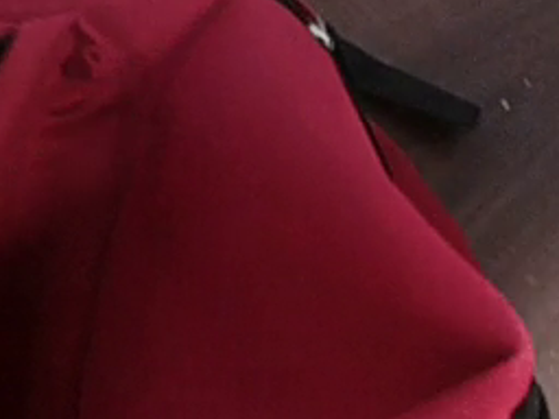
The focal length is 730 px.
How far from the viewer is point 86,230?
24.1 centimetres

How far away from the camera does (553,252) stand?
1.082ft

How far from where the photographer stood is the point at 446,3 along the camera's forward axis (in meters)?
0.382

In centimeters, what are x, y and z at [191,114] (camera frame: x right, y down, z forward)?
(-2.8, -3.0, 22.8)

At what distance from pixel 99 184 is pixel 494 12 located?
24.8 centimetres

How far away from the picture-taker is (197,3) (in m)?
0.258

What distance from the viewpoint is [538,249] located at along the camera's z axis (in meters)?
0.329

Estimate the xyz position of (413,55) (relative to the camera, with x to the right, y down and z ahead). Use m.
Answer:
(0.068, -0.078, 0.363)

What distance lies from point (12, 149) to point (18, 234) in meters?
0.028

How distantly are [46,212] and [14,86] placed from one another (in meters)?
0.044

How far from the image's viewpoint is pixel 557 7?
39.6 cm

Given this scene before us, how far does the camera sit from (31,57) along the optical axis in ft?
0.763

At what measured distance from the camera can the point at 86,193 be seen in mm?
243

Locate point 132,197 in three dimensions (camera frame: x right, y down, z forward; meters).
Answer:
(-0.048, -0.004, 0.238)

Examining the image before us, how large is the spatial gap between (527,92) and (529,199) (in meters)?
0.062

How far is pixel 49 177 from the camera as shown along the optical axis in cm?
24.0
